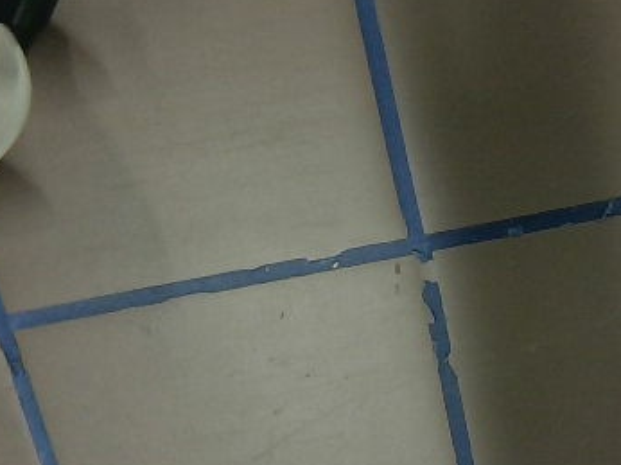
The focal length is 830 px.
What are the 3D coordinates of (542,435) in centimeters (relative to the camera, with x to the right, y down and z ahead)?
(13.6, 11.9, 47.7)

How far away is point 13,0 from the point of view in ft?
1.370

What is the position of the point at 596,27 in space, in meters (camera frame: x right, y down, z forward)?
(0.148, -0.106, 0.417)

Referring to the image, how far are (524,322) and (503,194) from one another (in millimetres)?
75

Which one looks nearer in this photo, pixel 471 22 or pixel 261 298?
pixel 471 22

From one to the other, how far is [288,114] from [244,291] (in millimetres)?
103

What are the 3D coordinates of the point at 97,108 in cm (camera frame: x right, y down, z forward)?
(-11.2, -6.6, 45.8)

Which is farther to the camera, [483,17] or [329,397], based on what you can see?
[329,397]

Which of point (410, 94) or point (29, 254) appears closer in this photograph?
point (410, 94)

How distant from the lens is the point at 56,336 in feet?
1.621

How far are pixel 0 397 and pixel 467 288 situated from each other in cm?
27.7

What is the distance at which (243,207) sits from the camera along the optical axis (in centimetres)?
46.2

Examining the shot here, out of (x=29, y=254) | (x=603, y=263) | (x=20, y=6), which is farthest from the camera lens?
(x=29, y=254)

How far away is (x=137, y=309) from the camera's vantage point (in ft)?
1.589

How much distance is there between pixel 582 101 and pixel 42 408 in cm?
35.3

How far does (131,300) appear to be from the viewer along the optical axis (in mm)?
483

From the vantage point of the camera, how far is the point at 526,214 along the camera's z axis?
1.464 feet

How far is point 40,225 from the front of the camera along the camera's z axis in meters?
0.478

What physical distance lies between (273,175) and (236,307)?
0.262ft

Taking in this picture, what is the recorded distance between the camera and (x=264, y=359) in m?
0.484

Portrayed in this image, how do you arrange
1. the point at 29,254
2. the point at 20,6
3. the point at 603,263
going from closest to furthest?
the point at 20,6
the point at 603,263
the point at 29,254

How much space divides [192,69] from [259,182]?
0.225ft

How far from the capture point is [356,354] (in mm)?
477
